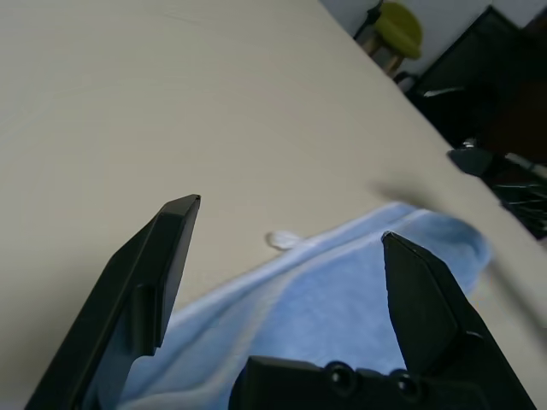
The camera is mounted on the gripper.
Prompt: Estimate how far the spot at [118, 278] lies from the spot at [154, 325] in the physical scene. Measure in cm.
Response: 1.6 cm

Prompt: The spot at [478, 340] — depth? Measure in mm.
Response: 78 mm

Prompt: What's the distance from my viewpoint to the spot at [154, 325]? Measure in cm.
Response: 8.7 cm

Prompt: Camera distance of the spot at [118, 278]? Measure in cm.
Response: 8.1 cm

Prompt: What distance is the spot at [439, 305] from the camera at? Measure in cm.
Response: 8.8 cm

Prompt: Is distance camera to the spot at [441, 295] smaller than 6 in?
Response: Yes

